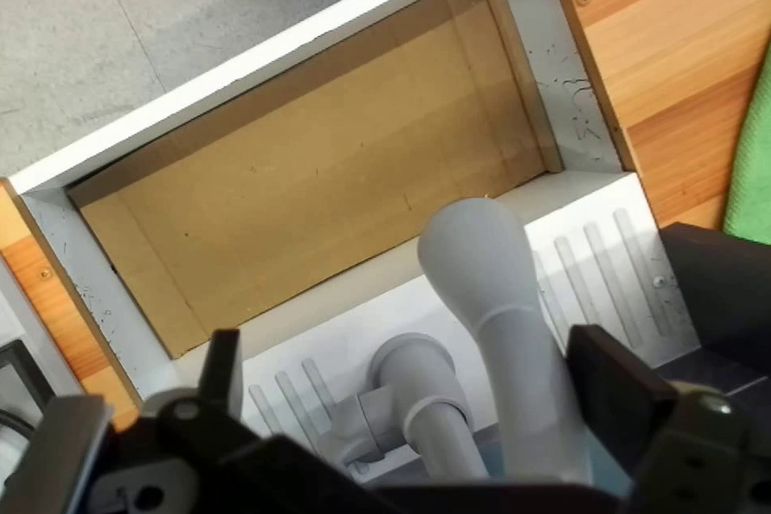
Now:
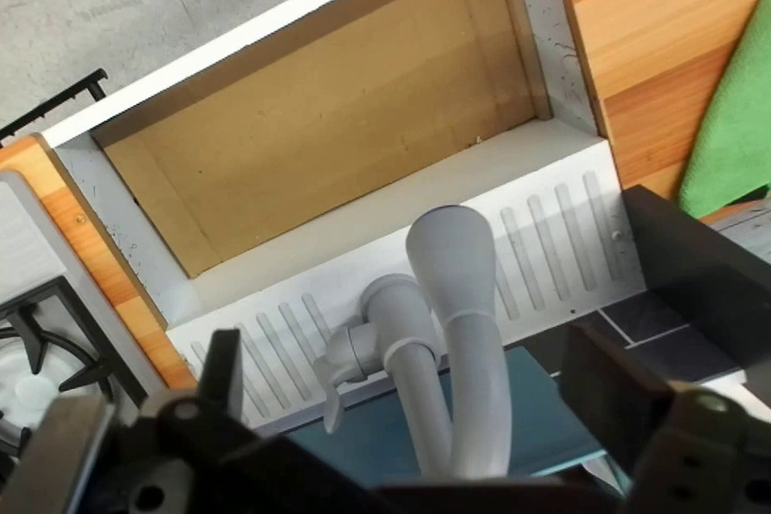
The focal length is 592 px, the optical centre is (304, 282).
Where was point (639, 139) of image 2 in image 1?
[670, 172]
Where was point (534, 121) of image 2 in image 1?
[544, 175]
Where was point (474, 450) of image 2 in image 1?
hidden
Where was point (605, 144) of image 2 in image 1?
[633, 177]
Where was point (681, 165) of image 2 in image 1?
[722, 198]
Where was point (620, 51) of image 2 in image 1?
[638, 76]
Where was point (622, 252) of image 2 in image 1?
[667, 301]
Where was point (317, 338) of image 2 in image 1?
[320, 413]
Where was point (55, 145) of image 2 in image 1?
[22, 191]
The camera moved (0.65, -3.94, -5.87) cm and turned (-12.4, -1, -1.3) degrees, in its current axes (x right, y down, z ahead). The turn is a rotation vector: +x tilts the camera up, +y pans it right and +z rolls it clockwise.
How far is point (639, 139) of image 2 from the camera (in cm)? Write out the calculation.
In image 1: (670, 172)
Lens distortion: small
Corrected for the turn = (670, 172) rotated by (12.4, 1, 1.3) degrees = (714, 39)
Parallax in y = 39 - 139 = -100 px
Pixels from centre = 39 - 282 = -243 px
Depth = (focal length * move down - pixels from centre * move ahead) / parallax = (592 * (-3.94) - (-243) * (-5.87)) / (-100) = (-2332.48 - 1426.41) / (-100) = -3758.89 / (-100) = 37.6 cm
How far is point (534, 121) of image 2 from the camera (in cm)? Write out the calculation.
In image 1: (544, 175)
Lens distortion: small
Corrected for the turn = (544, 175) rotated by (12.4, 1, 1.3) degrees = (576, 40)
Parallax in y = 40 - 121 = -81 px
Pixels from centre = 40 - 282 = -242 px
Depth = (focal length * move down - pixels from centre * move ahead) / parallax = (592 * (-3.94) - (-242) * (-5.87)) / (-81) = (-2332.48 - 1420.54) / (-81) = -3753.02 / (-81) = 46.3 cm
